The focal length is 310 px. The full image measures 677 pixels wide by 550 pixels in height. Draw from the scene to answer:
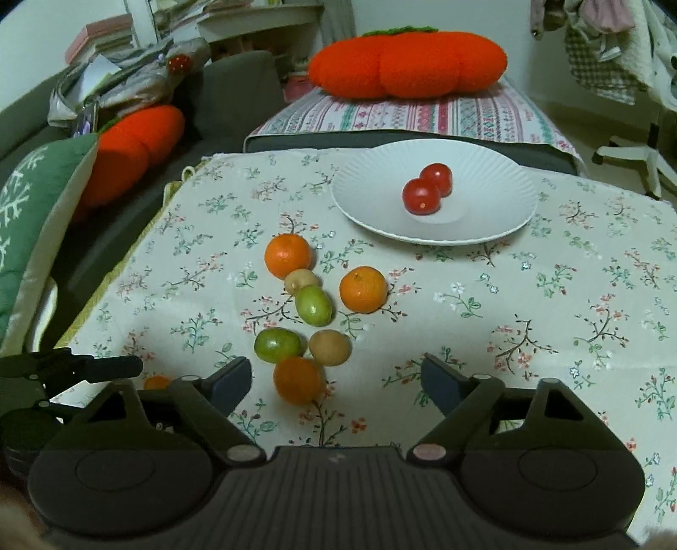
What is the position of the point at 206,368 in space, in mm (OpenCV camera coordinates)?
(-106, 66, 237)

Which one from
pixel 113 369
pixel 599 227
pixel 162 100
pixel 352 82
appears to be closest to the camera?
pixel 113 369

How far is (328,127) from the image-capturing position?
45.3cm

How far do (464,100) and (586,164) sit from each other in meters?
1.03

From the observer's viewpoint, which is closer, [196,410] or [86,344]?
[196,410]

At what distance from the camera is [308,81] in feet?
4.91

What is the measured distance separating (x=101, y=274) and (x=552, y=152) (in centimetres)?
68.2

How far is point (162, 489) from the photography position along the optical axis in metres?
0.04

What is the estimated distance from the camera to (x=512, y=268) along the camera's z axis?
0.25 metres

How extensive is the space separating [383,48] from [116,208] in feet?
1.64

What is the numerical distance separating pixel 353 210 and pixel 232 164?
27.1cm

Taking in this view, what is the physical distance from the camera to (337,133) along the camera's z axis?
1.475ft

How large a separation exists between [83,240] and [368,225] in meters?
0.45

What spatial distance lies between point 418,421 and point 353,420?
0.138 feet

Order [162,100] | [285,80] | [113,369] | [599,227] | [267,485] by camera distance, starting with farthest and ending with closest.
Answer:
[285,80] → [162,100] → [599,227] → [113,369] → [267,485]

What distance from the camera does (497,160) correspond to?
312 mm

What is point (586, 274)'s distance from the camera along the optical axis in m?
0.23

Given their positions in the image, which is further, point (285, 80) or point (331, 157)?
point (285, 80)

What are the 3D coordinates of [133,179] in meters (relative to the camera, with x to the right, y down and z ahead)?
(-0.335, -0.181, 0.423)

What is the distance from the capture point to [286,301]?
277mm

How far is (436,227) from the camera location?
290 millimetres

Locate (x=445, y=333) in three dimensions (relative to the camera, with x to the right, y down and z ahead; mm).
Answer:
(80, 33, 221)

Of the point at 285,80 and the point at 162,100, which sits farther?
the point at 285,80
